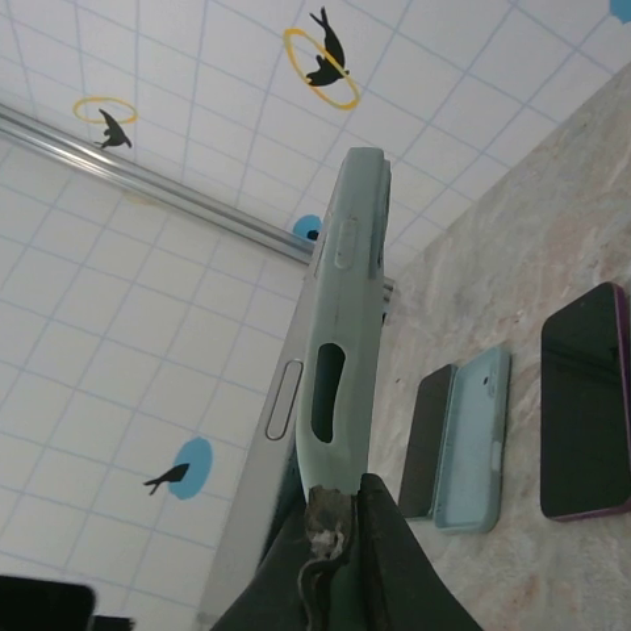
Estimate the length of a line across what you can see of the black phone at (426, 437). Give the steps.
Actual span ≈ 14.5 cm
Endpoints: (412, 519), (438, 370)
Apparent span = √((438 - 412)² + (519 - 370)²) = 151 px
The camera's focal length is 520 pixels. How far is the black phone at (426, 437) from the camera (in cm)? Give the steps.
Distance = focal length × actual span / apparent span = 520 × 14.5 / 151 = 49.9 cm
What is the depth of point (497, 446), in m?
0.384
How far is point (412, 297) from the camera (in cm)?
72.1
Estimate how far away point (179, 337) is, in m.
0.756
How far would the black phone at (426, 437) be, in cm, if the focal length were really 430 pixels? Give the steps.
Distance = focal length × actual span / apparent span = 430 × 14.5 / 151 = 41.3 cm
